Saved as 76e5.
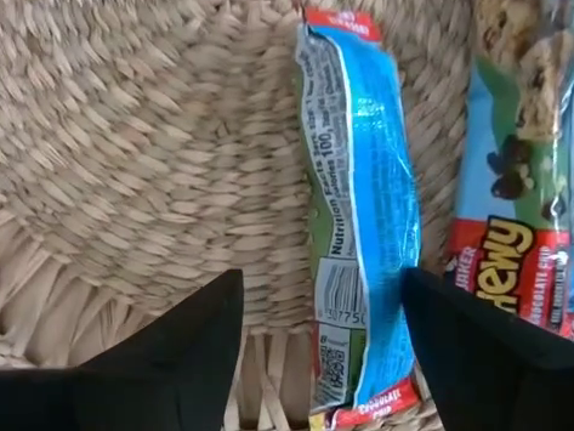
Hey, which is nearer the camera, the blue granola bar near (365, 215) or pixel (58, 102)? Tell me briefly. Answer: It looks like the blue granola bar near (365, 215) is nearer.
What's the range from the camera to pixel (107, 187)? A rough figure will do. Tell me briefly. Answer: I'd estimate 15 cm.
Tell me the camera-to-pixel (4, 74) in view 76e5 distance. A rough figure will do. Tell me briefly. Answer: Close to 16 cm.
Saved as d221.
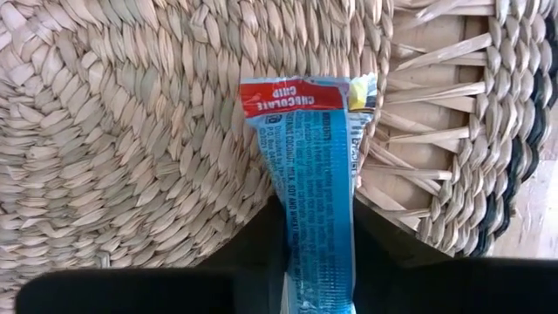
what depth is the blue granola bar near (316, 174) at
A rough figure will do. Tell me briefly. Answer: The camera is 9 cm from the blue granola bar near (316, 174).
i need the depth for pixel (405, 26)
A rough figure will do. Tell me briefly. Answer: Somewhere near 10 cm.
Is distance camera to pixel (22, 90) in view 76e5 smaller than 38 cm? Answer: Yes.
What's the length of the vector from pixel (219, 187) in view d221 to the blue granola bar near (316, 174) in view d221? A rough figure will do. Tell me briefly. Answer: Roughly 4 cm.
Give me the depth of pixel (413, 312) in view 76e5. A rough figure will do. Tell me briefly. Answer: Estimated at 10 cm.
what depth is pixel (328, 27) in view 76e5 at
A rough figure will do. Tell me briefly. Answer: The depth is 12 cm.
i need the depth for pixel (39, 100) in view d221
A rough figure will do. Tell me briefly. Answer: It's roughly 11 cm from the lens.
